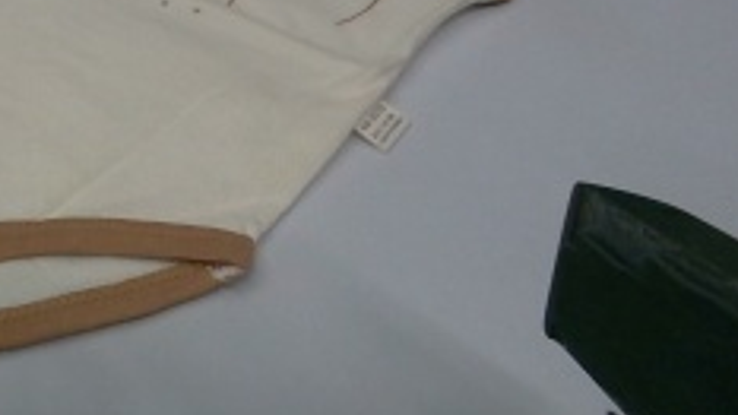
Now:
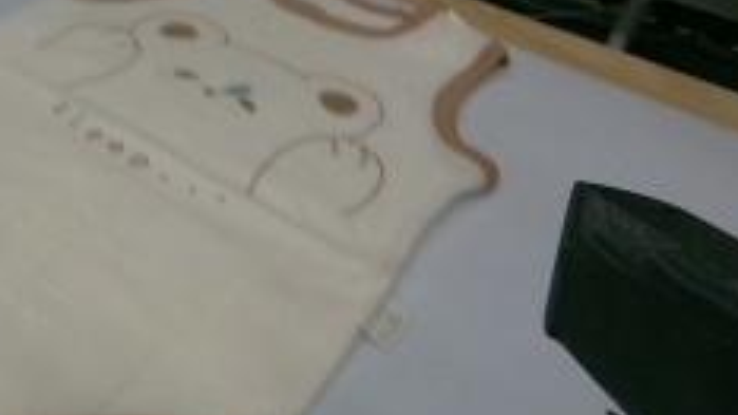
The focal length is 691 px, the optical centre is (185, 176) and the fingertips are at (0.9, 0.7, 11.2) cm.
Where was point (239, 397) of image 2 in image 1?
[209, 196]
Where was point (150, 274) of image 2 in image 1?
[112, 80]
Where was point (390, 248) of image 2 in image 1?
[389, 52]
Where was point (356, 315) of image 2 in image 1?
[348, 115]
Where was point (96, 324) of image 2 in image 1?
[47, 128]
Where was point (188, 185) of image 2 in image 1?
out of view
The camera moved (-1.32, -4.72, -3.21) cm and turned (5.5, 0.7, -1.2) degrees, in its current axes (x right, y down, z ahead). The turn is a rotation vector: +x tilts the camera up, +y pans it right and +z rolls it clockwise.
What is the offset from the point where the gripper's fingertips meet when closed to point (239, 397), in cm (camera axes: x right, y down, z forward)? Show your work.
Match in image 1: (209, 196)
Lens distortion: small
Without the rotation = (209, 196) rotated by (-5.5, -0.7, 1.2) degrees = (200, 263)
Disparity in y = 263 − 397 = -134 px
Pixels from centre = 263 − 176 = 87 px
Depth = (focal length × move down − pixels from centre × move ahead) ÷ disparity = (691 × (-4.72) − 87 × (-3.21)) ÷ (-134) = (-3261.52 − (-279.27)) ÷ (-134) = -2982.25 ÷ (-134) = 22.3 cm
Right of the camera = (x − centre x) × depth ÷ focal length = (239 − 185) × 22.3 ÷ 691 = 1.7 cm
Down from the camera = (y − centre y) × depth ÷ focal length = (397 − 176) × 22.3 ÷ 691 = 7.1 cm
From the fingertips = (right, down, depth) − fingertips = (1.7, 7.1, 22.3) − (0.9, 0.7, 11.2) = (0.8, 6.4, 11.1) cm
Would closing now pinch that exact spot? no
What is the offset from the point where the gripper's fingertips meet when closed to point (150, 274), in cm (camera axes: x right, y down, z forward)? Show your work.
Match in image 1: (112, 80)
Lens distortion: small
Without the rotation = (112, 80) rotated by (-5.5, -0.7, 1.2) degrees = (105, 145)
Disparity in y = 145 − 274 = -129 px
Pixels from centre = 145 − 176 = -31 px
Depth = (focal length × move down − pixels from centre × move ahead) ÷ disparity = (691 × (-4.72) − (-31) × (-3.21)) ÷ (-129) = (-3261.52 − 99.51) ÷ (-129) = -3361.03 ÷ (-129) = 26.1 cm
Right of the camera = (x − centre x) × depth ÷ focal length = (150 − 185) × 26.1 ÷ 691 = -1.3 cm
Down from the camera = (y − centre y) × depth ÷ focal length = (274 − 176) × 26.1 ÷ 691 = 3.7 cm
From the fingertips = (right, down, depth) − fingertips = (-1.3, 3.7, 26.1) − (0.9, 0.7, 11.2) = (-2.2, 3.0, 14.9) cm
Would closing now pinch that exact spot? no
